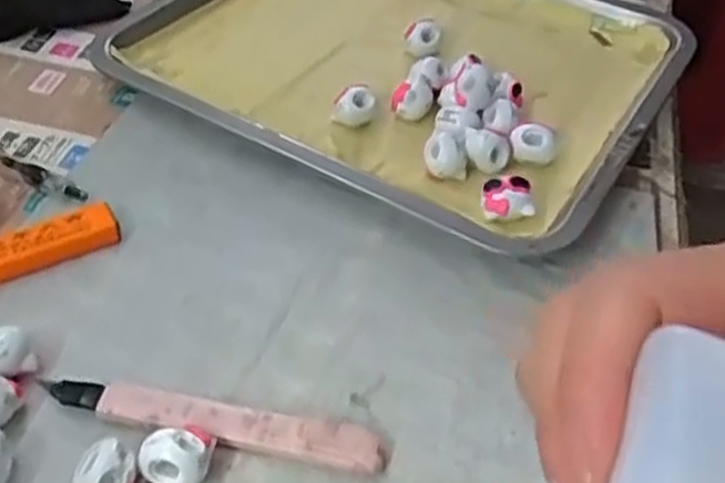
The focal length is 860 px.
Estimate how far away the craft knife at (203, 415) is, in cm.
33.9
